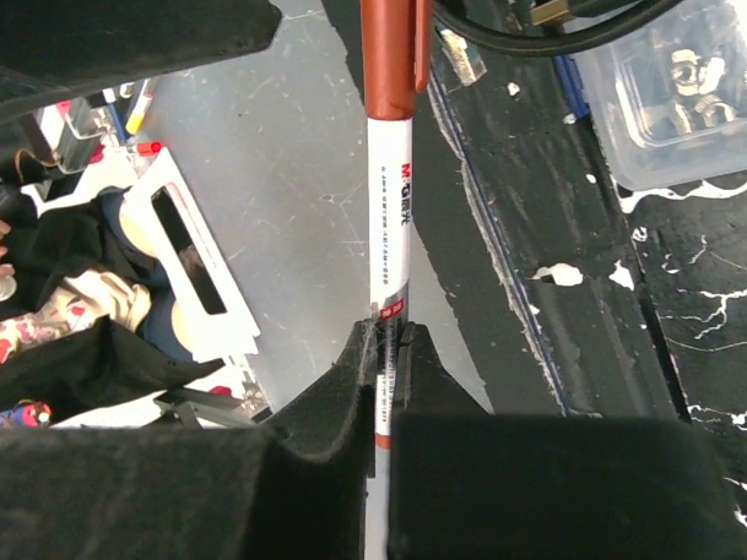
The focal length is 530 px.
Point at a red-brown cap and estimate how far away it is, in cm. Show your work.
Location: (394, 45)
Edge pixels: (363, 45), (429, 45)
Apparent span = 429 - 363 = 66 px
Real span ≈ 1.4 cm
Depth = focal length × real span / apparent span = 530 × 1.4 / 66 = 11.2 cm
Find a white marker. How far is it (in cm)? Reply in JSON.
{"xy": [391, 217], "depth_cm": 12.6}
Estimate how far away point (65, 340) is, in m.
0.790
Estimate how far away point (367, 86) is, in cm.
11.3
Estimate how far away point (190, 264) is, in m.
0.582
